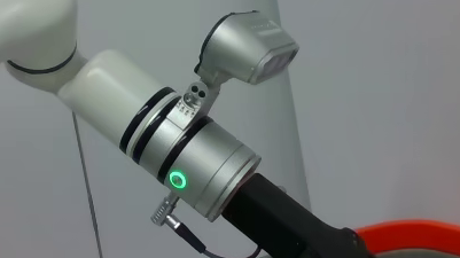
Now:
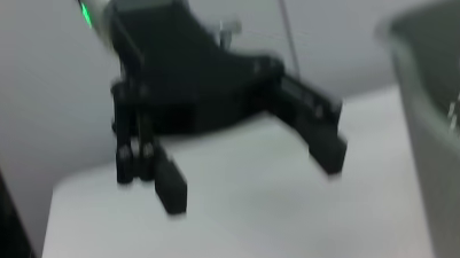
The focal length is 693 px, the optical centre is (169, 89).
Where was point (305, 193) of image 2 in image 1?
out of view
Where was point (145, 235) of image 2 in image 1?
out of view
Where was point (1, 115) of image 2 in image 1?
out of view
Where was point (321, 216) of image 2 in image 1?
out of view
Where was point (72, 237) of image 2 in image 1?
out of view
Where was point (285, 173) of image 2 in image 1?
out of view
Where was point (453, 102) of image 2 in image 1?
out of view
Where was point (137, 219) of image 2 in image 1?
out of view
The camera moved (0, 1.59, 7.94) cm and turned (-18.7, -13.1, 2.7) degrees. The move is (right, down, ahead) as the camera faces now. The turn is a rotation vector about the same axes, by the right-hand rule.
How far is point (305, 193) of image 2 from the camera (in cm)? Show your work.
Same point in image 1: out of view, so can't triangulate
Estimated depth ~ 66.2 cm
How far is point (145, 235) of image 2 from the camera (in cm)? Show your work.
Same point in image 1: out of view, so can't triangulate
Estimated depth ~ 67.1 cm
